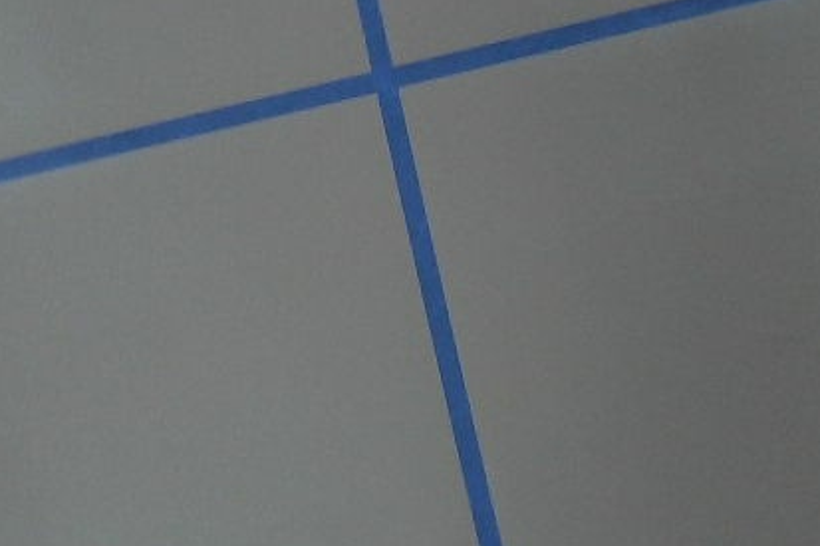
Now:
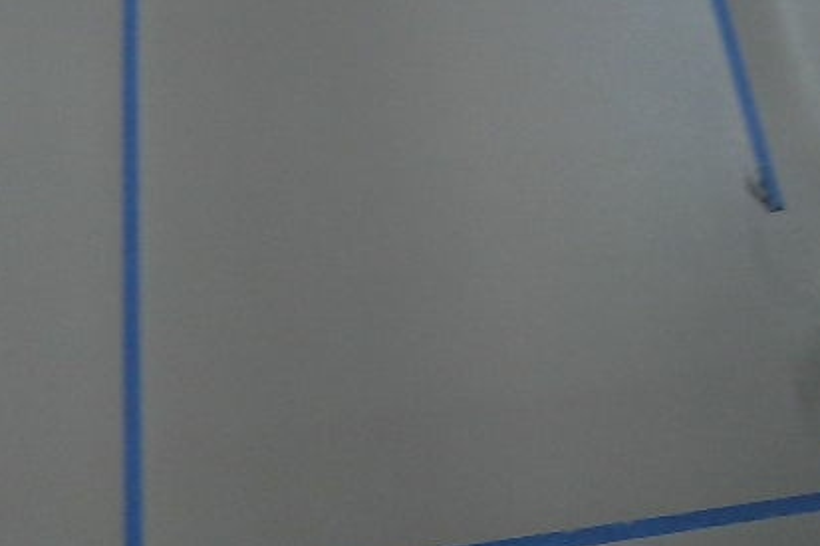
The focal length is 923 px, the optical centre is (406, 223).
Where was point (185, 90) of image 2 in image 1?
out of view
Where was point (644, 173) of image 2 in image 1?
out of view
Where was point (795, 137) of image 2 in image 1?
out of view
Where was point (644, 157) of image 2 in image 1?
out of view
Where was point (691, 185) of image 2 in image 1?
out of view
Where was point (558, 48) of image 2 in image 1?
out of view
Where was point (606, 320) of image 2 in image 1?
out of view
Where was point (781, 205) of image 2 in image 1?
out of view
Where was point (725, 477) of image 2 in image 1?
out of view
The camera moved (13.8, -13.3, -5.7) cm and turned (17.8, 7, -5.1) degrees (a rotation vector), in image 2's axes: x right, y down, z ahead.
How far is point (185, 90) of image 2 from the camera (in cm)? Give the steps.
Same point in image 1: out of view, so can't triangulate
Depth by eye: about 57.8 cm
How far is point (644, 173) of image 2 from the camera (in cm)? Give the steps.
Same point in image 1: out of view, so can't triangulate
Depth by eye: about 58.1 cm
